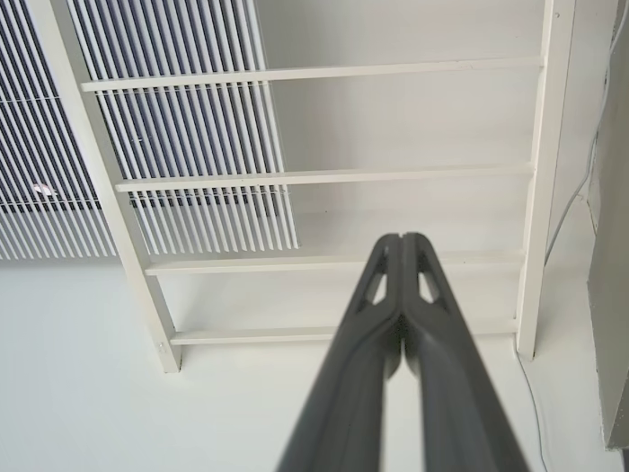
The spot at (543, 62) is at a depth of 65.6 cm.
In camera coordinates, the spot at (168, 243) has a depth of 104.8 cm.
The spot at (15, 338) appears at a camera distance of 124.0 cm.
For the spot at (142, 345) versus the spot at (581, 436), closer to the camera is the spot at (581, 436).
Measured in 3D, the distance from the spot at (168, 243) to the spot at (15, 338) is 53.0 cm.
From the lens, the spot at (86, 459) is about 110.0 cm away.
Seen from the camera, the spot at (321, 229) lies at a depth of 112.9 cm.
